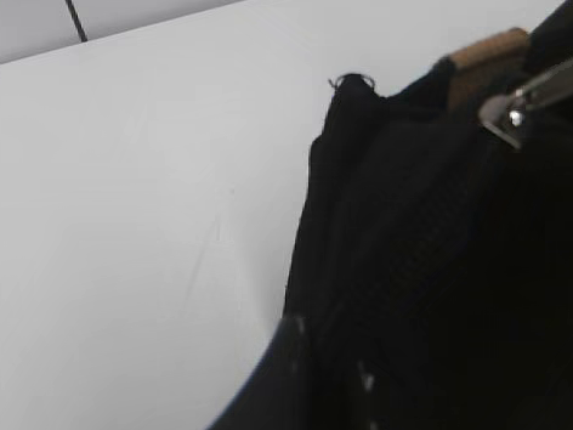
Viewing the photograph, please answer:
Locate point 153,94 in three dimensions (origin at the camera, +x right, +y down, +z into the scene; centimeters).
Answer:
(-8.5, -7.7, 38.5)

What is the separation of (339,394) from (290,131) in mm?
273

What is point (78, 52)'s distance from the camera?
41.8cm

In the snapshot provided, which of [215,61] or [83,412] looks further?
[215,61]

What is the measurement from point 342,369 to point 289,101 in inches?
11.40

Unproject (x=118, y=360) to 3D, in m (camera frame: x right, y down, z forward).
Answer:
(-0.076, 0.066, 0.278)

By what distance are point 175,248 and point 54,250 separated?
0.211 ft

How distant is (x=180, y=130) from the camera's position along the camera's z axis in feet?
1.19

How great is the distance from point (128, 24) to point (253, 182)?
0.18 metres

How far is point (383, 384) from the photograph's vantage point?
9.1cm

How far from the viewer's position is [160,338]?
0.28 m

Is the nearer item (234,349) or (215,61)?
(234,349)

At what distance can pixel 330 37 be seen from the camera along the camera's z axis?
40.3cm

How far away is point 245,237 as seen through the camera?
31.1 centimetres

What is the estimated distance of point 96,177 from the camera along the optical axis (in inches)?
13.66

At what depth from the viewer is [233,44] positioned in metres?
0.41

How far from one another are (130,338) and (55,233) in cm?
8.1

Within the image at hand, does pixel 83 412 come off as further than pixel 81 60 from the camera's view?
No

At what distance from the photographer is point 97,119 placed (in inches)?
14.81

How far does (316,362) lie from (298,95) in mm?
291

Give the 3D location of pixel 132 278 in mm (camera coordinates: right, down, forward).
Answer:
(-76, 32, 303)
